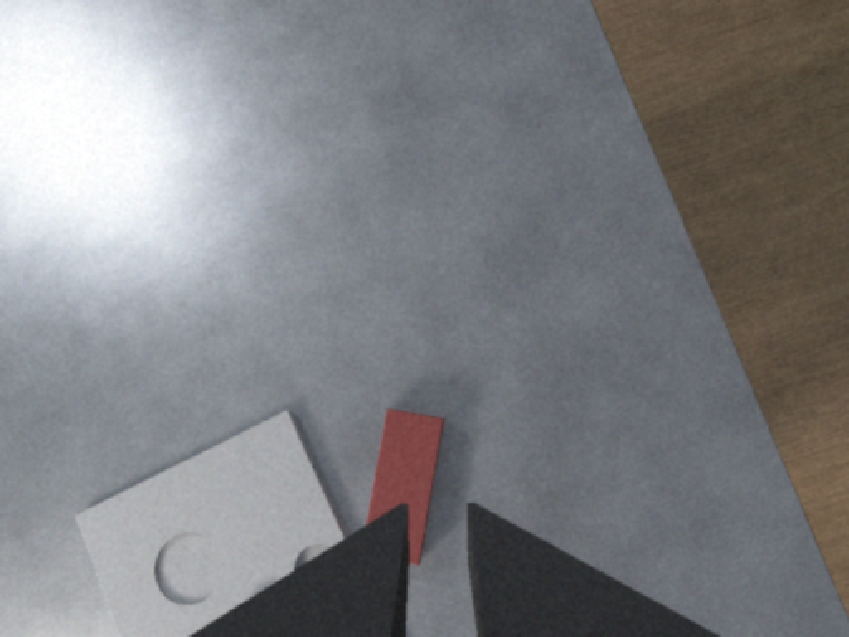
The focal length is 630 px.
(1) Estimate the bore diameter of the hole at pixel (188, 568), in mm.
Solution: approx. 50 millimeters
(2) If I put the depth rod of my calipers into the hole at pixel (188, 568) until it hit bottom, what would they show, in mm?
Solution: approx. 4 millimeters
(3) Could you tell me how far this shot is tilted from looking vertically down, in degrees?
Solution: approx. 10 degrees
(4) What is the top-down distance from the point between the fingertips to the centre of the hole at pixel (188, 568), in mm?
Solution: approx. 205 millimeters
